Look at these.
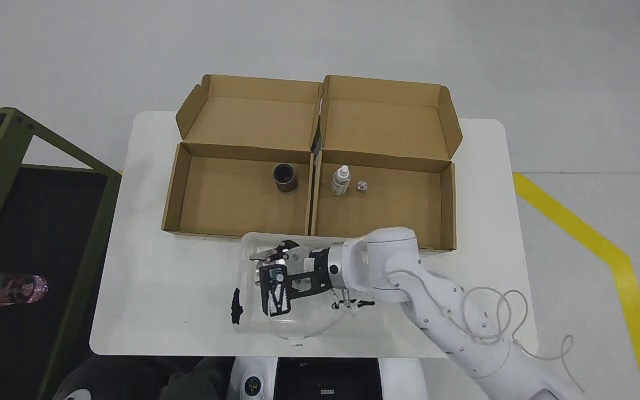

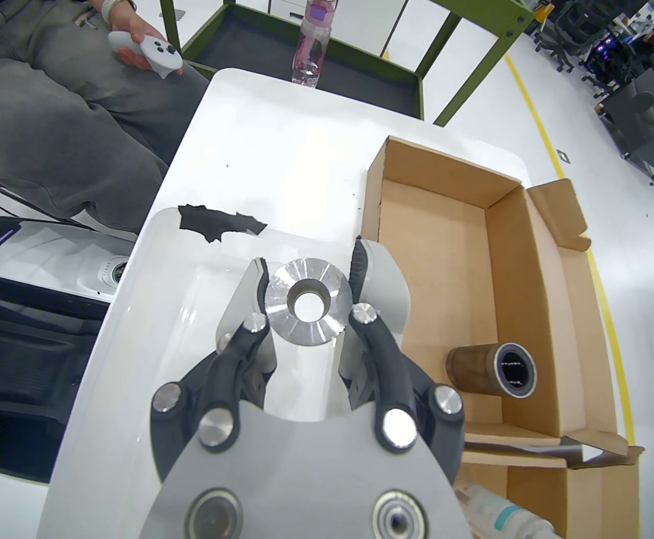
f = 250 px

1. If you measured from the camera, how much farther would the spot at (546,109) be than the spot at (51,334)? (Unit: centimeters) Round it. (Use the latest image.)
Approximately 151 centimeters.
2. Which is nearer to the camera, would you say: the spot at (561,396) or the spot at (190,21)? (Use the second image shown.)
The spot at (561,396).
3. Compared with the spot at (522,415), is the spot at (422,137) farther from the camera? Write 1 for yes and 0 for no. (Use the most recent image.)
1
